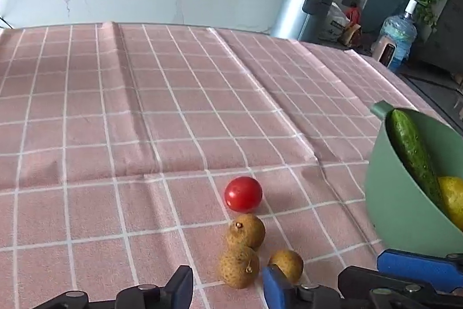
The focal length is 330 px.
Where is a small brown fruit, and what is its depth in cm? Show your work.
Pixel: (238, 261)
Opposite edges: (239, 245), (239, 288)
Span in pixels = 288 - 245 = 43 px
Real span ~ 2.7 cm
Depth = focal length * real span / span in pixels = 330 * 2.7 / 43 = 20.7 cm
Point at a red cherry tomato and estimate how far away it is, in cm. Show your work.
Pixel: (243, 192)
Opposite edges: (224, 194), (262, 194)
Span in pixels = 262 - 224 = 38 px
Real span ~ 2.9 cm
Depth = focal length * real span / span in pixels = 330 * 2.9 / 38 = 25.2 cm
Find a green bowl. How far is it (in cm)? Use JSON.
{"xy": [406, 219], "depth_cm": 22.5}
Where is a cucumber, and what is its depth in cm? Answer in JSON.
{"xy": [408, 144], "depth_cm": 27.1}
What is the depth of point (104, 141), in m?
0.272
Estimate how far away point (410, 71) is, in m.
2.384
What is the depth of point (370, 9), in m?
2.227
